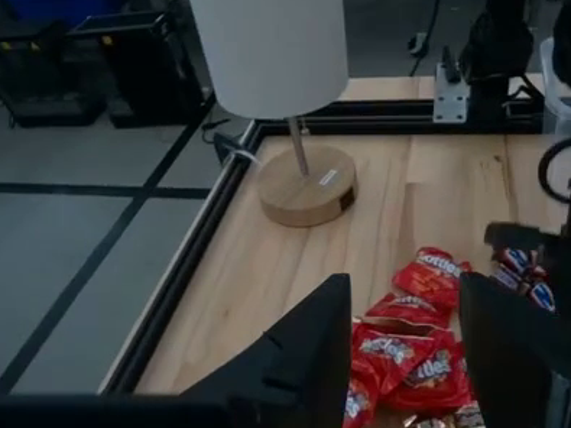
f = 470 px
the spot at (35, 104) vs the spot at (74, 33) depth delta ... 0.45 metres.
the spot at (10, 116) vs the spot at (148, 169) depth delta ... 0.73 metres.
the spot at (198, 133) vs the spot at (308, 253) depth delta ... 1.93 metres.
d(the spot at (308, 253), the spot at (198, 133)) ... 2.04 metres.
the spot at (88, 162) distance to camera ... 2.54 metres.
